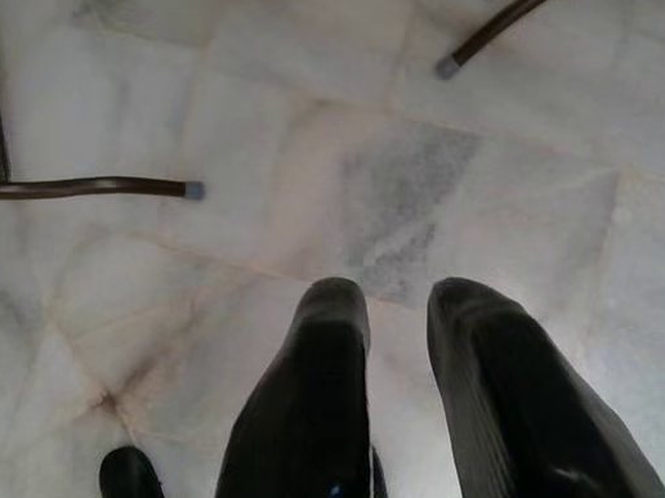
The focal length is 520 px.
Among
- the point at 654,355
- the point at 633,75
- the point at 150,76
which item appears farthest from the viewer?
the point at 150,76

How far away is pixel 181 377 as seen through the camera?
67.1cm

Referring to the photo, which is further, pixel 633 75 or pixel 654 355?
pixel 633 75

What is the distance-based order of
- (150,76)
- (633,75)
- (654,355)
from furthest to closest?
1. (150,76)
2. (633,75)
3. (654,355)

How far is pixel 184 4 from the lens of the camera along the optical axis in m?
0.852

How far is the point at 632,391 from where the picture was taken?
619 mm

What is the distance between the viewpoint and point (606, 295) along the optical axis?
2.115 feet

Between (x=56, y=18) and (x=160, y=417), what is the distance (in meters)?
0.682

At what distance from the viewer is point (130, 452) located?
2.143 ft

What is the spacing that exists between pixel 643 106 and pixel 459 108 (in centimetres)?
23.9

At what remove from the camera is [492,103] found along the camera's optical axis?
2.344 feet

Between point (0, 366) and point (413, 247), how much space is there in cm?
58.9

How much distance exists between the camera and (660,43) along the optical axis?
0.715 meters

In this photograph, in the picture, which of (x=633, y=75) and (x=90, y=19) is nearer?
(x=633, y=75)

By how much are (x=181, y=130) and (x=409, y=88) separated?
1.112 ft

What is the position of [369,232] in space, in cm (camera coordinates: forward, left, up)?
(69.0, -4.9, 2.2)

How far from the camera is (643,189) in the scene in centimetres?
67.0

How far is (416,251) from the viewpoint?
2.223 feet

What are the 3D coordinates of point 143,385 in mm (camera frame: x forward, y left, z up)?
(674, 248, -180)

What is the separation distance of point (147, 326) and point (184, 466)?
0.188 meters

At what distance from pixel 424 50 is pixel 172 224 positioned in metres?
0.435

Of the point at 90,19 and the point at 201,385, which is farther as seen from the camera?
the point at 90,19

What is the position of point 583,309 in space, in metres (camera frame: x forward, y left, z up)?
(0.643, -0.309, -0.075)
